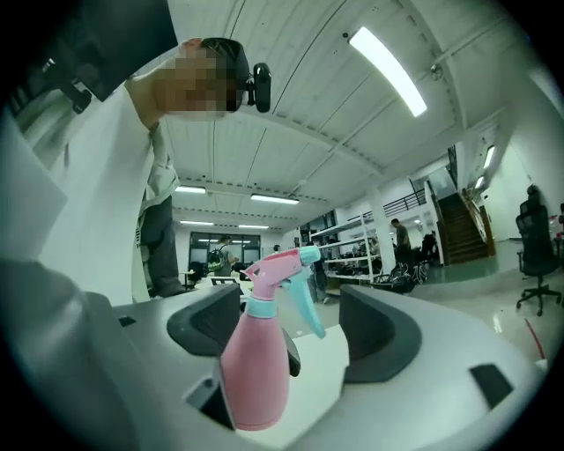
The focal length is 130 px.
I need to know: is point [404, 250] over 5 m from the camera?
No

